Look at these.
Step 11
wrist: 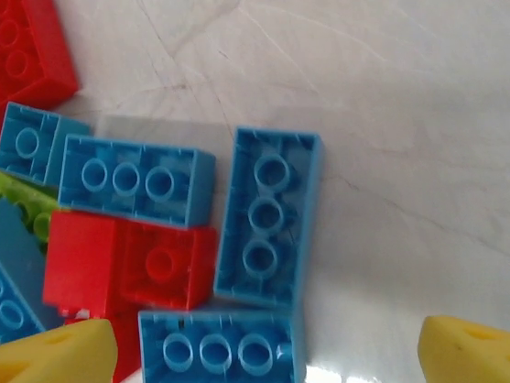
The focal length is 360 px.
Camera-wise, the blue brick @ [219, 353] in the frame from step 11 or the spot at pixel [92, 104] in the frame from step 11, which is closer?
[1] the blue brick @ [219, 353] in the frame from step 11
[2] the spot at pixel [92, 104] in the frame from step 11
1
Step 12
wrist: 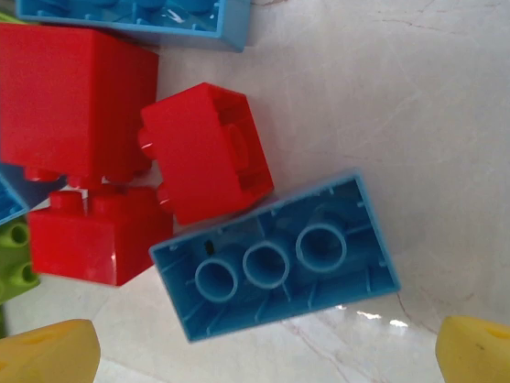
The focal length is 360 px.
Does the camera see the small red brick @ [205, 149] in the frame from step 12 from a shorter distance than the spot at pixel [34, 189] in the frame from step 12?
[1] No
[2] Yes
2
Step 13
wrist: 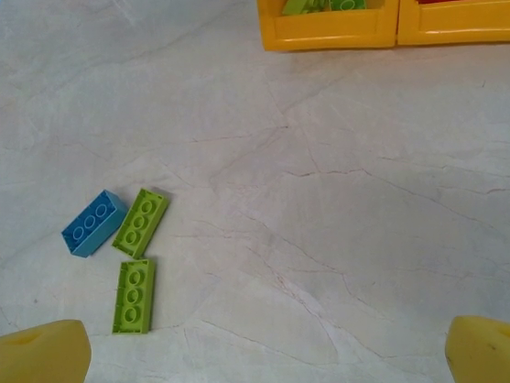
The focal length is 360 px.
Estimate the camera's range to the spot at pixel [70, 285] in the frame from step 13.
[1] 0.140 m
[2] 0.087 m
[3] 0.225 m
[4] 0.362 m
4
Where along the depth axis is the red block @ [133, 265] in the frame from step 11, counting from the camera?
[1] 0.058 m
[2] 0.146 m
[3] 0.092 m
2
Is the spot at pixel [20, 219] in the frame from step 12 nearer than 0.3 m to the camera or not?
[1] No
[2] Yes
2
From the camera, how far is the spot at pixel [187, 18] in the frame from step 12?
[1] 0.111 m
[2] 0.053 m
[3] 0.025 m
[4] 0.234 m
1
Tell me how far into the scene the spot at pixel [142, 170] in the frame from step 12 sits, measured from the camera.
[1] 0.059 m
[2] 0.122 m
2
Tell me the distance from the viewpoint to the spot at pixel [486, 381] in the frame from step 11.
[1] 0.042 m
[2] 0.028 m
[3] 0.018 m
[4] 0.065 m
4
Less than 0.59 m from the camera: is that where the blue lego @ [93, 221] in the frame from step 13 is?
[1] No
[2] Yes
2
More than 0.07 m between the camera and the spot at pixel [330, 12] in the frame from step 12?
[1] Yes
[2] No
1
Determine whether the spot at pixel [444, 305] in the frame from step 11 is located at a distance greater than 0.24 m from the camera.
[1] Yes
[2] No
2
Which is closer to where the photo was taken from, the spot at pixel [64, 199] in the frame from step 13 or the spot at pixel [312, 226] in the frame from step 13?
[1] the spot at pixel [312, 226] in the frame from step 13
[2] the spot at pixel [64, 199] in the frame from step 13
1
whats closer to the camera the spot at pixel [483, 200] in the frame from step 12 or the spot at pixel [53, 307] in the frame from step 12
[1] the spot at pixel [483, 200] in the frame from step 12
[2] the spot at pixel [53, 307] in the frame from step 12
1
